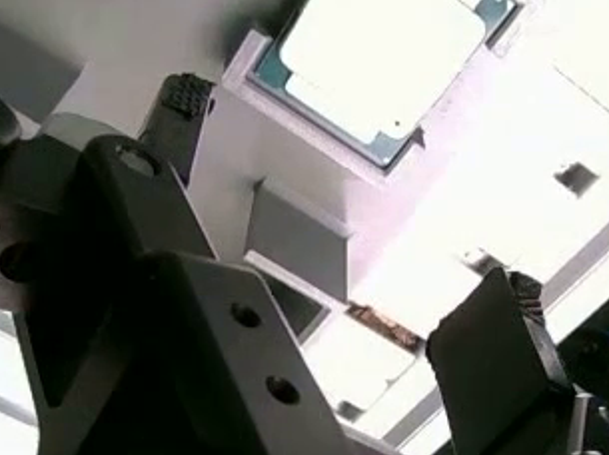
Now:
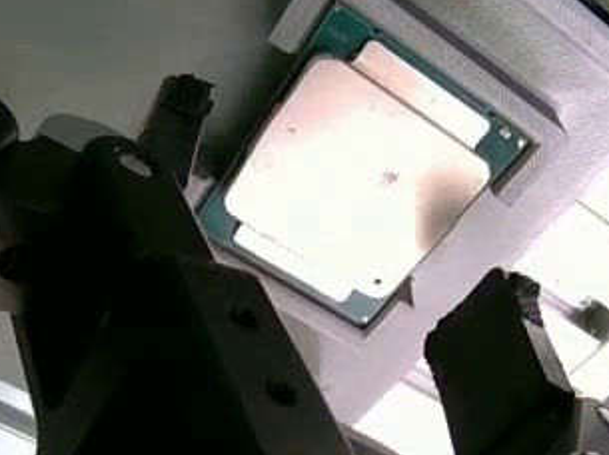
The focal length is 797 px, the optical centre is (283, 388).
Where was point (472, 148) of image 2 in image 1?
[472, 9]
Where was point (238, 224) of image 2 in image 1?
[290, 74]
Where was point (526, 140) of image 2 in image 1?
[513, 2]
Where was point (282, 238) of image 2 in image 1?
[324, 85]
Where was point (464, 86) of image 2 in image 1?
out of view
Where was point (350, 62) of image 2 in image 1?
out of view
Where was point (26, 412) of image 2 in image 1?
hidden
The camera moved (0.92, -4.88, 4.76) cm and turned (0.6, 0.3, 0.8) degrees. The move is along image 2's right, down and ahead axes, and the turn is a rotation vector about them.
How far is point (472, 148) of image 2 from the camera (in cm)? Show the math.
In image 1: (472, 9)
Lens distortion: small
With the camera's turn undone = (472, 9) rotated by (-0.6, -0.3, -0.8) degrees = (461, 17)
Shift in y = 17 - 148 = -131 px
Pixels from centre = 17 - 388 = -371 px
Depth = (focal length · move down - pixels from centre · move ahead) / shift = (797 · (-4.88) - (-371) · 4.76) / (-131) = (-3889.36 - (-1765.96)) / (-131) = -2123.4 / (-131) = 16.2 cm
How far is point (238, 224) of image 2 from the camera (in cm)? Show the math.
In image 1: (290, 74)
Lens distortion: small
With the camera's turn undone = (290, 74) rotated by (-0.6, -0.3, -0.8) degrees = (281, 84)
Shift in y = 84 - 224 = -140 px
Pixels from centre = 84 - 388 = -304 px
Depth = (focal length · move down - pixels from centre · move ahead) / shift = (797 · (-4.88) - (-304) · 4.76) / (-140) = (-3889.36 - (-1447.04)) / (-140) = -2442.32 / (-140) = 17.4 cm
